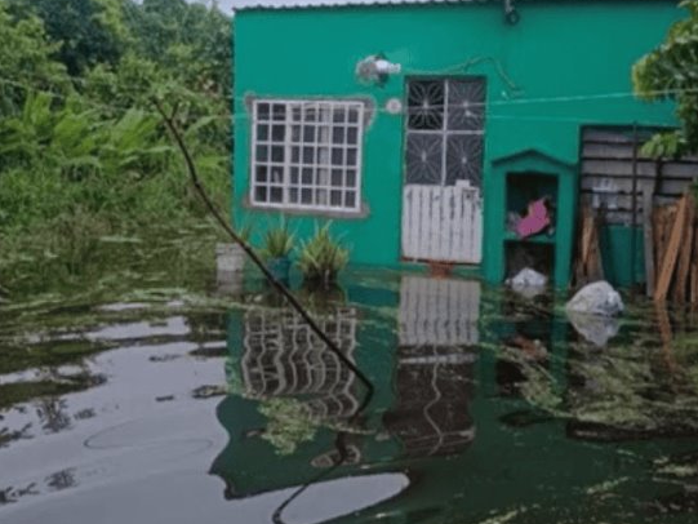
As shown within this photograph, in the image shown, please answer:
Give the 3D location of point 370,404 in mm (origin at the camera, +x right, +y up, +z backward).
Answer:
(125, -814, -6098)

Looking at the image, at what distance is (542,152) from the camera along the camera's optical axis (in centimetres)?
1090

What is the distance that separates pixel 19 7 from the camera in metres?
18.3

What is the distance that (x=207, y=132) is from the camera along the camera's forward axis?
740 inches

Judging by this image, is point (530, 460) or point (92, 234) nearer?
point (530, 460)

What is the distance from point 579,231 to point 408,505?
266 inches

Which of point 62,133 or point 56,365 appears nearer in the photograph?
point 56,365

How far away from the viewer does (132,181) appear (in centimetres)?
1610

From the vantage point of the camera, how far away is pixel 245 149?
490 inches

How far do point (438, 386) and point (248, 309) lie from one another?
112 inches

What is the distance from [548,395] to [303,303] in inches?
134

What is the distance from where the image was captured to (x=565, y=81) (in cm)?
1103

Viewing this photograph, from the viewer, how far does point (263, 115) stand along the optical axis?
12333mm

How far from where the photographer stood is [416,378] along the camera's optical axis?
6.78 metres

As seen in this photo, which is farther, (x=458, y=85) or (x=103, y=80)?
(x=103, y=80)

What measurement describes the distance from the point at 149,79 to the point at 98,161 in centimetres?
332

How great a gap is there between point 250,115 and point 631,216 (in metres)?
4.44

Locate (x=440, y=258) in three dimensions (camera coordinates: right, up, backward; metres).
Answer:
(1.01, 0.04, -11.85)

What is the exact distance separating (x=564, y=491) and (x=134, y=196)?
1178 cm

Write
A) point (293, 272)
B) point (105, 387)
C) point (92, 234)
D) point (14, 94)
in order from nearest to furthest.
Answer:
point (105, 387) < point (293, 272) < point (92, 234) < point (14, 94)

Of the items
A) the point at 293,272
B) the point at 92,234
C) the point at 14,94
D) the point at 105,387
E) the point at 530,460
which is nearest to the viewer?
the point at 530,460

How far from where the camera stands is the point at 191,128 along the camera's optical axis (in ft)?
57.3

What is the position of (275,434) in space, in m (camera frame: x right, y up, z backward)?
(-0.38, -0.88, -5.47)
